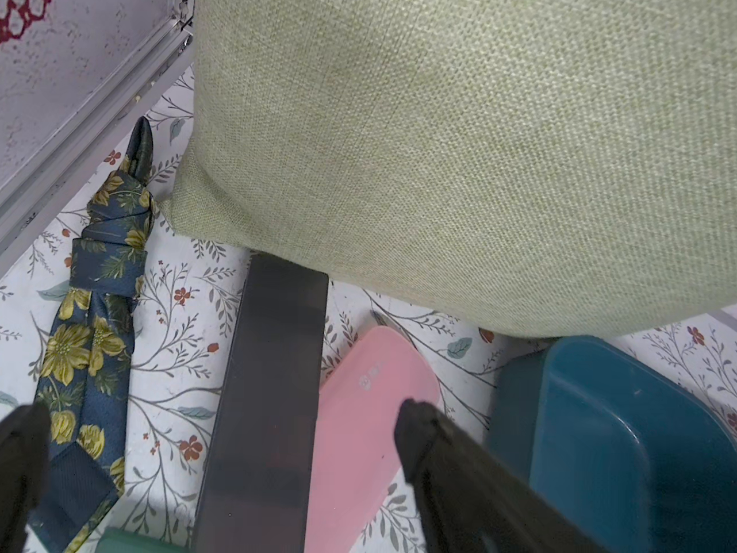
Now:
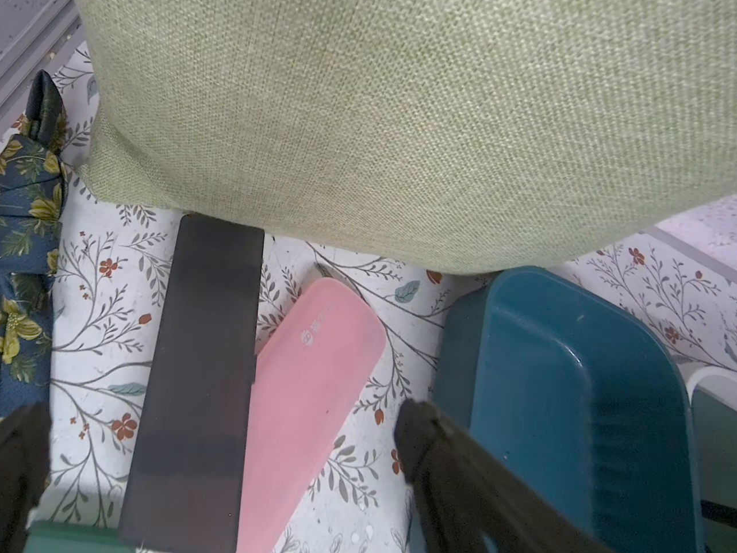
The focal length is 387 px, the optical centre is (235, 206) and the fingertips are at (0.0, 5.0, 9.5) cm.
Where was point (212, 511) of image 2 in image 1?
[277, 540]
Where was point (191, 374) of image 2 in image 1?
[259, 405]
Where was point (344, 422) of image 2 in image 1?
[397, 470]
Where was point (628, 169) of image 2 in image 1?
[698, 258]
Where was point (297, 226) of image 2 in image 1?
[365, 275]
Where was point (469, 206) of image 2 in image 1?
[540, 275]
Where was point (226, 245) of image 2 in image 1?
[295, 286]
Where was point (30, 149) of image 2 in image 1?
[129, 184]
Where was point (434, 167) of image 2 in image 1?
[511, 239]
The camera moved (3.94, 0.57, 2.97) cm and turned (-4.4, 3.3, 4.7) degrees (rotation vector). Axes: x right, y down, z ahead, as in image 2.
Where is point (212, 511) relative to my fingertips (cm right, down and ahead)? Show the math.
In image 1: (277, 540)
Lens distortion: small
Without the rotation = (277, 540) rotated by (4.4, -3.3, -4.7) degrees = (277, 486)
Disparity in x = 277 - 212 = 65 px
Pixels from centre = 277 - 235 = 42 px
Depth = (focal length * move right - pixels from centre * move ahead) / disparity = (387 * 3.94 - 42 * 2.97) / 65 = (1524.78 - 124.74) / 65 = 1400.04 / 65 = 21.5 cm
Right of the camera: about -1.2 cm
Down from the camera: about 15.9 cm
Offset = (right, down, depth) - fingertips = (-1.2, 15.9, 21.5) - (0.0, 5.0, 9.5) = (-1.2, 10.9, 12.0) cm
Would closing now pinch that exact spot? no
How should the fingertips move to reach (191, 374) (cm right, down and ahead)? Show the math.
In image 1: (259, 405)
Lens distortion: small
Without the rotation = (259, 405) rotated by (4.4, -3.3, -4.7) degrees = (251, 367)
Disparity in x = 251 - 191 = 60 px
Pixels from centre = 251 - 235 = 16 px
Depth = (focal length * move right - pixels from centre * move ahead) / disparity = (387 * 3.94 - 16 * 2.97) / 60 = (1524.78 - 47.52) / 60 = 1477.26 / 60 = 24.6 cm
Right of the camera: about -2.8 cm
Down from the camera: about 10.0 cm
Offset = (right, down, depth) - fingertips = (-2.8, 10.0, 24.6) - (0.0, 5.0, 9.5) = (-2.8, 5.0, 15.1) cm
Would closing now pinch that exact spot? no
